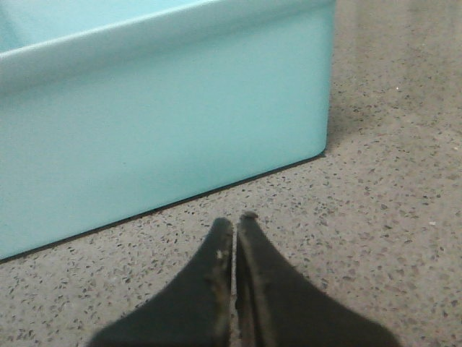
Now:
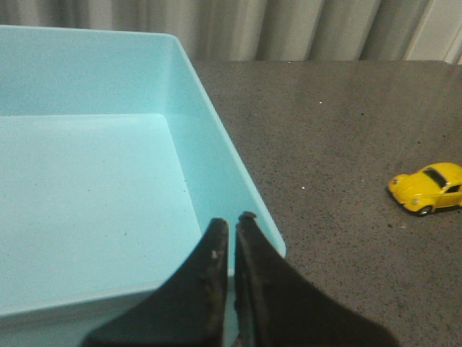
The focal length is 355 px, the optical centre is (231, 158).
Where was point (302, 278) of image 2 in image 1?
on the gripper
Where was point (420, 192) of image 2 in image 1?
out of view
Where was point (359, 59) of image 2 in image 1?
out of view
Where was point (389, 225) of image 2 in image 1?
out of view
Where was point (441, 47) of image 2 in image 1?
out of view
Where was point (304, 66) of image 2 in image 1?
out of view
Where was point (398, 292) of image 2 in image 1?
out of view
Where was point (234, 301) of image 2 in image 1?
on the gripper
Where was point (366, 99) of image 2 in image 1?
out of view
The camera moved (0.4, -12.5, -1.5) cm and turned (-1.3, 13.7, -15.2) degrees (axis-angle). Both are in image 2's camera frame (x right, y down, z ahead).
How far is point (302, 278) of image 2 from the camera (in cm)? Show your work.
Match in image 1: it moves with the camera, so can't triangulate
Depth ≈ 7.4 cm
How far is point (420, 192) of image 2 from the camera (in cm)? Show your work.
Match in image 1: out of view, so can't triangulate
Depth ≈ 37.1 cm
